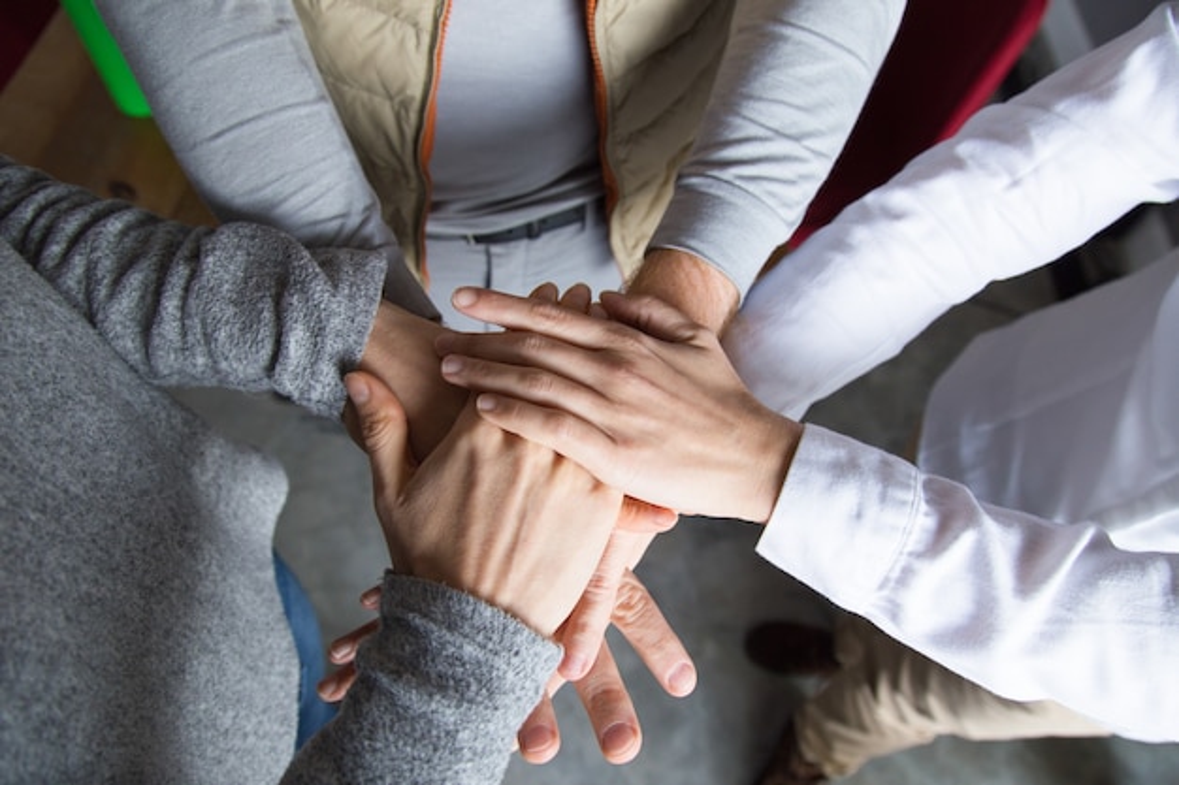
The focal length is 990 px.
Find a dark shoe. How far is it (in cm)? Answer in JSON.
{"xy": [791, 648], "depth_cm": 114.8}
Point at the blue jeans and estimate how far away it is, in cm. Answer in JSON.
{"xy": [306, 652], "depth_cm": 72.6}
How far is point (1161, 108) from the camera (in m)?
0.616
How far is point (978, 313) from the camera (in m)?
1.388
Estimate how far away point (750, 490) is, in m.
0.604
